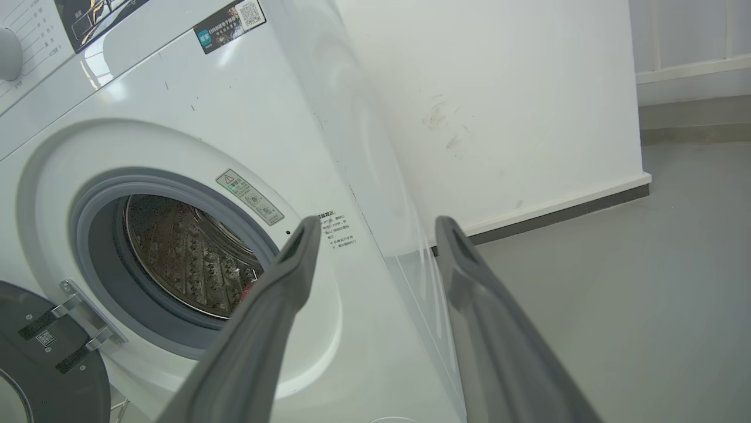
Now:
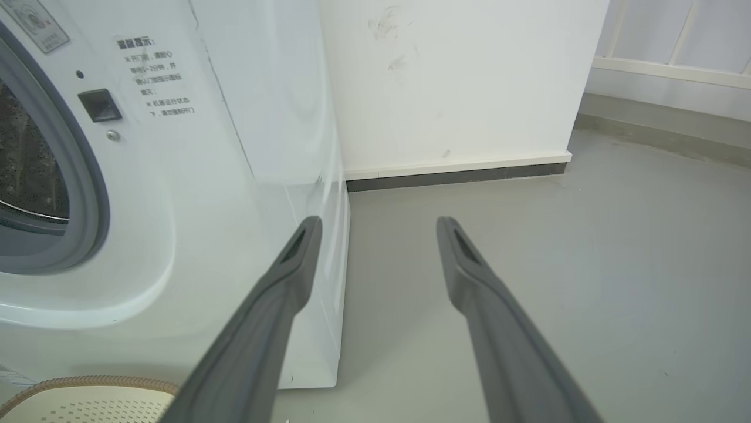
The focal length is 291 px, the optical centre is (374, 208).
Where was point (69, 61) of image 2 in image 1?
[283, 227]
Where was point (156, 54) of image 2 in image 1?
[336, 217]
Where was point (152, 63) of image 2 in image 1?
[334, 222]
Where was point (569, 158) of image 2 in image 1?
[649, 179]
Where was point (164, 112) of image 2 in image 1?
[339, 245]
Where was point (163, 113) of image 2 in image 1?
[339, 246]
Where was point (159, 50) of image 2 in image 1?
[338, 216]
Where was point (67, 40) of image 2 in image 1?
[282, 216]
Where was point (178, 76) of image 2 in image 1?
[347, 226]
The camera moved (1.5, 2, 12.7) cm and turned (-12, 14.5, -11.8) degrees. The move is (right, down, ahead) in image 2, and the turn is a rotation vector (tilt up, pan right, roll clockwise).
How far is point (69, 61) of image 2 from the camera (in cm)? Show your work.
Match in image 1: (283, 227)
Lens distortion: too large to triangulate
Estimated depth: about 18.5 cm
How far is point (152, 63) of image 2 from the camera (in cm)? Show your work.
Match in image 1: (334, 222)
Lens distortion: small
Corrected for the turn = (334, 222) rotated by (12, -14.5, 11.8) degrees = (258, 142)
Shift in x = 258 - 152 = 106 px
Pixels from centre = 258 - 374 = -116 px
Depth = (focal length * move right - pixels from centre * move ahead) / shift = (291 * 1.5 - (-116) * 12.7) / 106 = (436.5 - (-1473.2)) / 106 = 1909.7 / 106 = 18.0 cm
